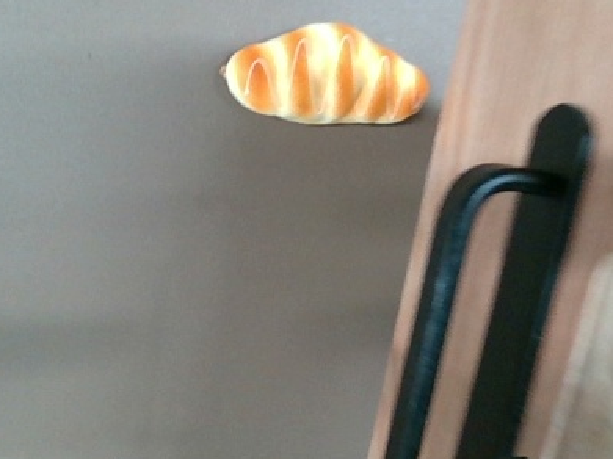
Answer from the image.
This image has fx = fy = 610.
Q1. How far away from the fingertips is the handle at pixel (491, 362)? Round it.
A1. about 6 cm

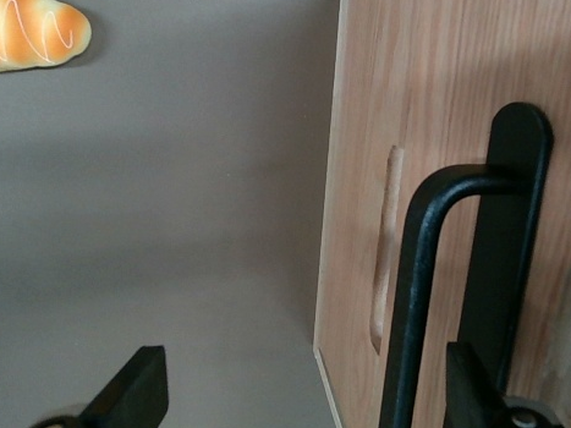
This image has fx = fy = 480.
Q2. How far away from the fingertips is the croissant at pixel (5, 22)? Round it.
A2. about 28 cm

